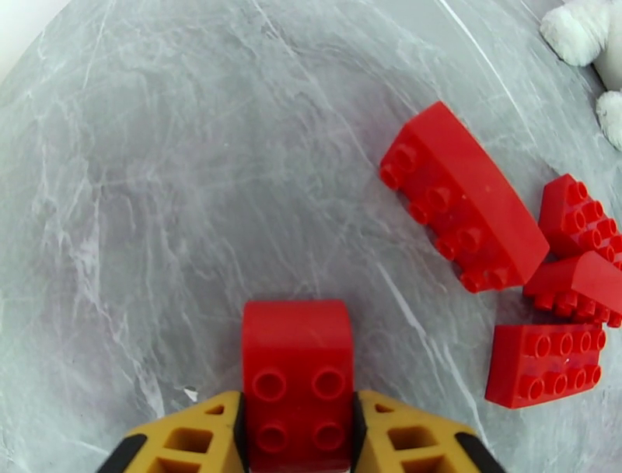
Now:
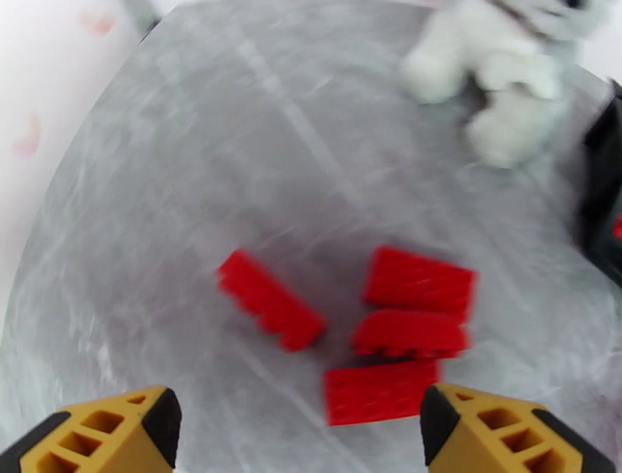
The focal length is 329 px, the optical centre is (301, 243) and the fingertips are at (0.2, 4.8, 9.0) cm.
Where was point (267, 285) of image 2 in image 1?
[489, 173]
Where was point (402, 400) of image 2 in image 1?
[584, 373]
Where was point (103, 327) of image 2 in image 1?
[99, 203]
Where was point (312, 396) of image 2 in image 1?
[470, 363]
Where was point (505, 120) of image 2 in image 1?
out of view
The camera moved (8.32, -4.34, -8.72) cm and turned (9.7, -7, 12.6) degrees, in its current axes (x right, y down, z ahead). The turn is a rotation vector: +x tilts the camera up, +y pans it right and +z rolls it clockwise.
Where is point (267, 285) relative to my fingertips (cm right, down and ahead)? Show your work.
Match in image 1: (489, 173)
Lens distortion: small
With the camera's turn undone = (489, 173) rotated by (-9.7, 7, -12.6) degrees = (524, 181)
Disparity in x = 524 − 267 = 257 px
Pixels from centre = 524 − 301 = 223 px
Depth = (focal length × move right − pixels from centre × move ahead) ÷ disparity = (329 × 8.32 − 223 × (-8.72)) ÷ 257 = (2737.28 − (-1944.56)) ÷ 257 = 4681.84 ÷ 257 = 18.2 cm
Right of the camera = (x − centre x) × depth ÷ focal length = (267 − 301) × 18.2 ÷ 329 = -1.9 cm
Down from the camera = (y − centre y) × depth ÷ focal length = (285 − 243) × 18.2 ÷ 329 = 2.3 cm
From the fingertips = (right, down, depth) − fingertips = (-1.9, 2.3, 18.2) − (0.2, 4.8, 9.0) = (-2.1, -2.5, 9.2) cm
Between the fingers? no
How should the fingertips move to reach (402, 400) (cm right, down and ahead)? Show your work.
Match in image 1: (584, 373)
Lens distortion: too large to triangulate
Estimated depth ≈ 15.1 cm
Right of the camera ≈ 5.3 cm
Down from the camera ≈ 8.2 cm
From the fingertips = (right, down, depth) − fingertips = (5.3, 8.2, 15.1) − (0.2, 4.8, 9.0) = (5.1, 3.4, 6.1) cm
Between the fingers? no
